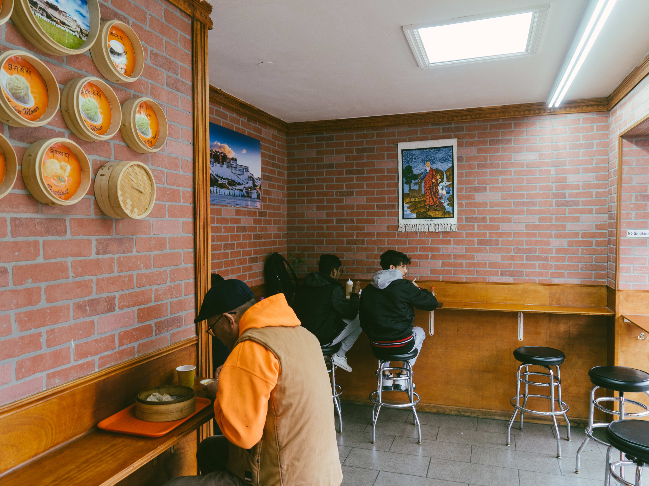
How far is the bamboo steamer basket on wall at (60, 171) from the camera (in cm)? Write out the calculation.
Endpoints: (21, 171), (91, 171)
Actual size ≈ 23.2 cm
Size in pixels = 91 - 21 = 70 px
Focal length ≈ 420 px
Depth = focal length * actual size / size in pixels = 420 * 23.2 / 70 = 139.2 cm
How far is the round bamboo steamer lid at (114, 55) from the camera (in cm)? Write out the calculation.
Endpoints: (117, 20), (117, 82)
Actual size ≈ 24.0 cm
Size in pixels = 82 - 20 = 62 px
Depth = focal length * actual size / size in pixels = 420 * 24.0 / 62 = 162.6 cm
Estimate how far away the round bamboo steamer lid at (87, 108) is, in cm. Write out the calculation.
Endpoints: (90, 76), (90, 141)
Actual size ≈ 22.7 cm
Size in pixels = 141 - 76 = 65 px
Depth = focal length * actual size / size in pixels = 420 * 22.7 / 65 = 146.7 cm
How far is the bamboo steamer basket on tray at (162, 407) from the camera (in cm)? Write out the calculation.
Endpoints: (135, 403), (195, 403)
Actual size ≈ 22.7 cm
Size in pixels = 195 - 135 = 60 px
Depth = focal length * actual size / size in pixels = 420 * 22.7 / 60 = 158.9 cm
